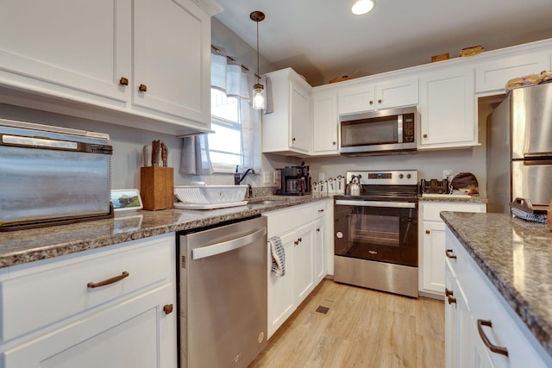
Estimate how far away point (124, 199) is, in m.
1.34
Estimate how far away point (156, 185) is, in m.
1.43
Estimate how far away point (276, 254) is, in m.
1.57
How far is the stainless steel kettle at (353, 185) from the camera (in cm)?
272.1
